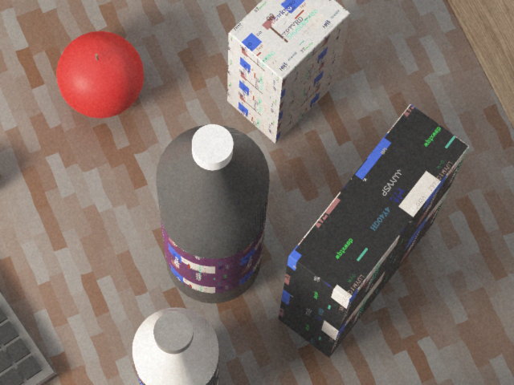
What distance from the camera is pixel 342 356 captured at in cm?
136.2

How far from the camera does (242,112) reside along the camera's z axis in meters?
1.43

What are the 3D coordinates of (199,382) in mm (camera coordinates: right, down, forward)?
(-45, 151, 1195)

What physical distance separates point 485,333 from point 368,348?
108 mm

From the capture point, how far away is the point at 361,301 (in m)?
1.27

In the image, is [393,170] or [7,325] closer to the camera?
[393,170]

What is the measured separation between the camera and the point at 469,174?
1.42 meters

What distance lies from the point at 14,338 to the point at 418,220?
381 millimetres

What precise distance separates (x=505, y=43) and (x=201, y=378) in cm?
138.8

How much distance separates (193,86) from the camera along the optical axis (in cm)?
143.9

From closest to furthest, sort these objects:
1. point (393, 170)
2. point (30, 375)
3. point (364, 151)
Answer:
point (393, 170)
point (30, 375)
point (364, 151)

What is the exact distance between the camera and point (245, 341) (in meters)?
1.36

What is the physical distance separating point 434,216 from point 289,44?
0.21 m

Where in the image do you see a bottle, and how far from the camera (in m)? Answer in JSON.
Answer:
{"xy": [213, 211], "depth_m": 1.137}

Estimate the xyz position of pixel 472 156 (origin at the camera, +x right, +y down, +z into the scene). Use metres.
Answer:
(0.204, -0.034, 1.424)

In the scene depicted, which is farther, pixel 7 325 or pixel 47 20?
pixel 47 20

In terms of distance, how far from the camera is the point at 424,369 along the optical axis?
136.0 cm

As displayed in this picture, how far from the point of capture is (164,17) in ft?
4.79
